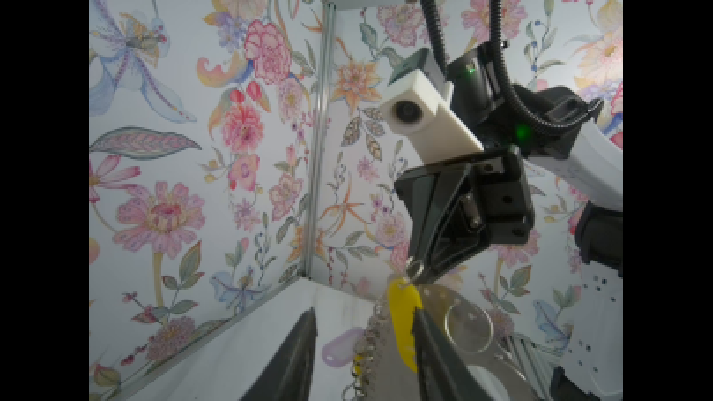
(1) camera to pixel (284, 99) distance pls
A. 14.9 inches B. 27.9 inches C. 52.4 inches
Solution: B
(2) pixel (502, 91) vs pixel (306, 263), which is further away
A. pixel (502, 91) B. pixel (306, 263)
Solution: B
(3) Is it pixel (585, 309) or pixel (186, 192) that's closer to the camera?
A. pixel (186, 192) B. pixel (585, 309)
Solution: B
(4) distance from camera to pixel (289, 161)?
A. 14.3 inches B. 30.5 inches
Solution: B
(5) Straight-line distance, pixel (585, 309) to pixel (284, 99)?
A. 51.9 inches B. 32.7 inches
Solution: B
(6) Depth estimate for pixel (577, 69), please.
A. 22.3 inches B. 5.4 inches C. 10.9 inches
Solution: A
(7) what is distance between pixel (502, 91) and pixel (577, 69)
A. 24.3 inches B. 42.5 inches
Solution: A
